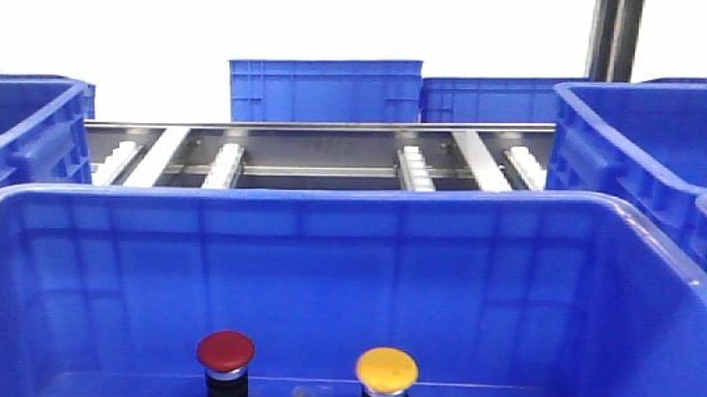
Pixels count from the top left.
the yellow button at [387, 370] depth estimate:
41.0 cm
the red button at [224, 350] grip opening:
3.7 cm
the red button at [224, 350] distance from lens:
43.0 cm
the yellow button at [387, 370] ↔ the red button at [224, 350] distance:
10.7 cm
